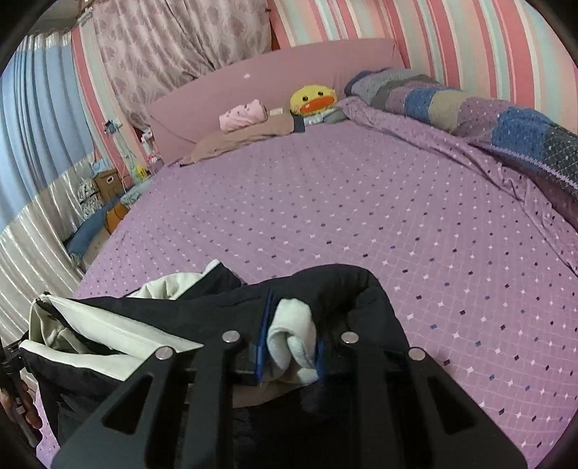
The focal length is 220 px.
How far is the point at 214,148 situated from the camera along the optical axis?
1202 mm

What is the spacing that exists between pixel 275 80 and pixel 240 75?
25.1cm

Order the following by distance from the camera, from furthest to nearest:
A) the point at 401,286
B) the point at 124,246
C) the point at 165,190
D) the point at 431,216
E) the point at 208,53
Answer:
the point at 208,53, the point at 165,190, the point at 124,246, the point at 431,216, the point at 401,286

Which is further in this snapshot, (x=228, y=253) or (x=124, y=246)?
(x=124, y=246)

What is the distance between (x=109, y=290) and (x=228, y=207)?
43.1cm

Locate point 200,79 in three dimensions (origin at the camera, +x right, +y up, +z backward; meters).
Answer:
(-0.634, 1.133, -1.217)

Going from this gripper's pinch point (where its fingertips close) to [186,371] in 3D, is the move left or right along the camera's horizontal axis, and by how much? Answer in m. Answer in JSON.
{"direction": "left", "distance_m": 0.038}

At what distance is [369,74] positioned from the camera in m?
1.094

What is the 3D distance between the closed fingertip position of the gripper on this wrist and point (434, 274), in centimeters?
26.5

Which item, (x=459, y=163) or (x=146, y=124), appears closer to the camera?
(x=459, y=163)

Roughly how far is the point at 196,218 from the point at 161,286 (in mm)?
314

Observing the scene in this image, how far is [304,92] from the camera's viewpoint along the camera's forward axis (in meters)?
1.195

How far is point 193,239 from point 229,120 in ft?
3.438

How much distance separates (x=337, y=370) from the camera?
2.64 inches

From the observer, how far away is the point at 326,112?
116.2cm

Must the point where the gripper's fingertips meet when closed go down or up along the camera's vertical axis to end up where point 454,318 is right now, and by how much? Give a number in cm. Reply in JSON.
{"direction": "down", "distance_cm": 7.1}

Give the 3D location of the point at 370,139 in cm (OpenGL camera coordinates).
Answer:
(31.6, 37.3, -75.5)

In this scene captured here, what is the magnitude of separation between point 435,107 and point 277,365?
86.6 centimetres

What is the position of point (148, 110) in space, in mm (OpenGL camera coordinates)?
(-1104, 1001, -1289)

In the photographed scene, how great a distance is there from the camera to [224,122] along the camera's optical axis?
4.112 feet

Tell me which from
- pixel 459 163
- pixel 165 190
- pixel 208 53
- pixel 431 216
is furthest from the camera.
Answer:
pixel 208 53

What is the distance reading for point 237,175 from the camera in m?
0.800

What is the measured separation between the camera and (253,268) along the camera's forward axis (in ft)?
1.274

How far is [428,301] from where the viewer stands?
251 millimetres

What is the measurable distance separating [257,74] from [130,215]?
1198 millimetres

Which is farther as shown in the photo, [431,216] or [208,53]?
[208,53]

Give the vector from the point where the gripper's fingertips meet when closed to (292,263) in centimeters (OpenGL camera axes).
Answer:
(0.7, -0.9, -24.6)
